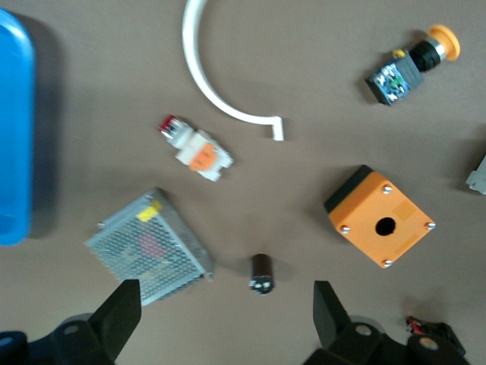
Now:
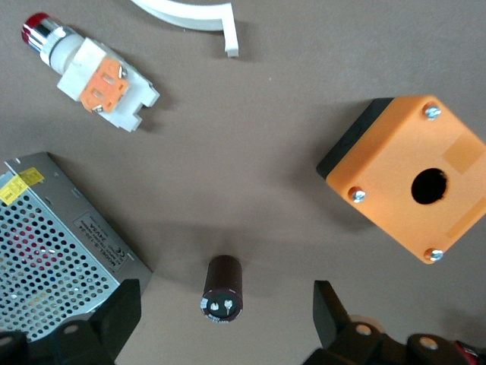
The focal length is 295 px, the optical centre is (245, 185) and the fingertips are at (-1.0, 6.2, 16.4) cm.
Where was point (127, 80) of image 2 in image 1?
[216, 153]
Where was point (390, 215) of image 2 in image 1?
[363, 241]
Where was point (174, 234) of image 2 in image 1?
[231, 240]
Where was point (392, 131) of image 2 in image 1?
[366, 196]
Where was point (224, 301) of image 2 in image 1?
[265, 282]
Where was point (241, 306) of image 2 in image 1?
[274, 285]
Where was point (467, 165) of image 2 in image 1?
[406, 216]
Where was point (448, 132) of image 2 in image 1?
[396, 199]
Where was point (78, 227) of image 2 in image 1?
[181, 235]
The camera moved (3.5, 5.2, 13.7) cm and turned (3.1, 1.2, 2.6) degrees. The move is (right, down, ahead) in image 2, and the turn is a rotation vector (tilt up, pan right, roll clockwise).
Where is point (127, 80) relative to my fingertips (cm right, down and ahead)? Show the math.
Match in image 1: (216, 153)
Lens distortion: small
Without the rotation = (216, 153) rotated by (-3.1, -1.2, -2.6) degrees = (209, 170)
Shift in y = 170 − 80 = 90 px
Pixels from centre = 170 − 185 = -15 px
Depth = (focal length × move down − pixels from centre × move ahead) / shift = (295 × 5.2 − (-15) × 13.7) / 90 = (1534 − (-205.5)) / 90 = 1739.5 / 90 = 19.3 cm
Right of the camera ≈ -7.8 cm
Down from the camera ≈ -7.0 cm
Offset = (right, down, depth) − fingertips = (-7.8, -7.0, 19.3) − (-1.0, 6.2, 16.4) = (-6.8, -13.2, 2.9) cm
Between the fingers? no
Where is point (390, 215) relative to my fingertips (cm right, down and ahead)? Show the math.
Match in image 1: (363, 241)
Lens distortion: small
Without the rotation = (363, 241) rotated by (-3.1, -1.2, -2.6) degrees = (360, 252)
Shift in y = 252 − 215 = 37 px
Pixels from centre = 252 − 185 = 67 px
Depth = (focal length × move down − pixels from centre × move ahead) / shift = (295 × 5.2 − 67 × 13.7) / 37 = (1534 − 917.9) / 37 = 616.1 / 37 = 16.7 cm
Right of the camera = (x − centre x) × depth / focal length = (390 − 245) × 16.7 / 295 = 8.2 cm
Down from the camera = (y − centre y) × depth / focal length = (215 − 185) × 16.7 / 295 = 1.7 cm
Offset = (right, down, depth) − fingertips = (8.2, 1.7, 16.7) − (-1.0, 6.2, 16.4) = (9.2, -4.5, 0.3) cm
Between the fingers? no
